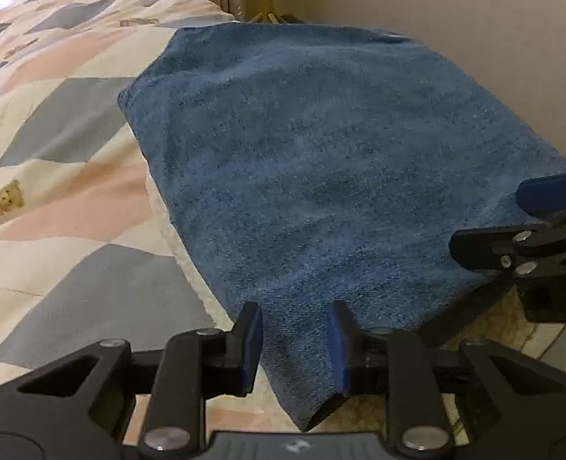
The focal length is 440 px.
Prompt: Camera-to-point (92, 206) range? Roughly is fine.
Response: 40 centimetres

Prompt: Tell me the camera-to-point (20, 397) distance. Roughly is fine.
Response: 7 centimetres

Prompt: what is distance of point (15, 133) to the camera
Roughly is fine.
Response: 46 centimetres

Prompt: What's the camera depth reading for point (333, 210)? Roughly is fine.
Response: 20 centimetres

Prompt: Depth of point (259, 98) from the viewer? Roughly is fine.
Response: 26 centimetres

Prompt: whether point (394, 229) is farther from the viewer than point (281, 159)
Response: No

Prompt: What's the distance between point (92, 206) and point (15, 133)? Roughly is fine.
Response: 18 centimetres

